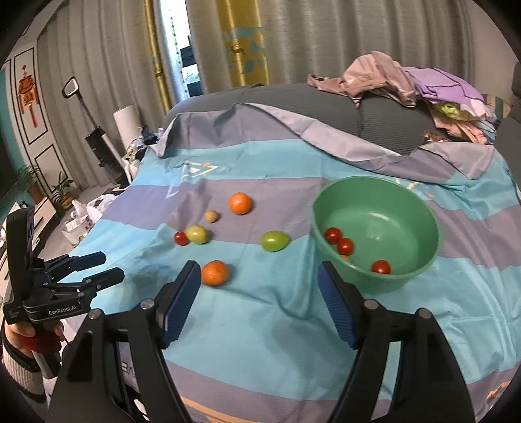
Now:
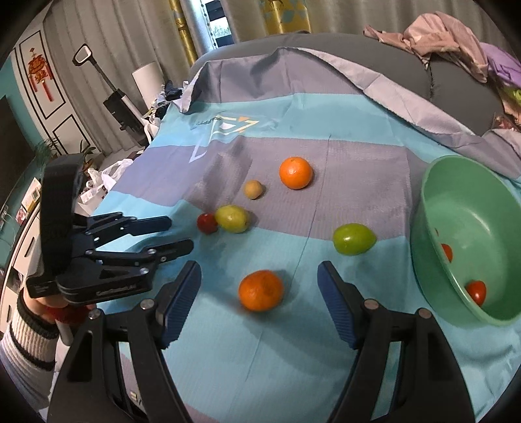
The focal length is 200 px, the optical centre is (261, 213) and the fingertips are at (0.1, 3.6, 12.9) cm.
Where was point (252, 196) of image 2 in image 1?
[210, 220]
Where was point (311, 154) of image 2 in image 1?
[251, 189]
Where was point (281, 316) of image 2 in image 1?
[227, 290]
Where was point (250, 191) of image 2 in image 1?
[209, 218]
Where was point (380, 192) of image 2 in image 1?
[298, 210]
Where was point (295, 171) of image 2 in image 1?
[238, 203]
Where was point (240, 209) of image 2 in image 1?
[202, 228]
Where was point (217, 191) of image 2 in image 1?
[187, 217]
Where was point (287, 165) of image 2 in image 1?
[233, 199]
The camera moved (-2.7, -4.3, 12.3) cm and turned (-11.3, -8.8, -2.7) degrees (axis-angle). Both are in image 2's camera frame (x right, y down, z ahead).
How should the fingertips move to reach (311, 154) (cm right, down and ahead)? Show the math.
Match in image 1: (251, 189)
Lens distortion: too large to triangulate
Depth ≈ 29.2 cm
Right of the camera ≈ 7.7 cm
Down from the camera ≈ -9.0 cm
Offset = (right, down, depth) - fingertips = (7.7, -9.0, 29.2) - (0.1, 3.6, 12.9) = (7.6, -12.6, 16.3) cm
Between the fingers? no
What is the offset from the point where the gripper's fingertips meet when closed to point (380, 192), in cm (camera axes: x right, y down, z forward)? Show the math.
Match in image 1: (298, 210)
Lens distortion: too large to triangulate
Depth ≈ 21.8 cm
Right of the camera ≈ 14.9 cm
Down from the camera ≈ -2.6 cm
Offset = (right, down, depth) - fingertips = (14.9, -2.6, 21.8) - (0.1, 3.6, 12.9) = (14.8, -6.2, 8.9) cm
Between the fingers? no
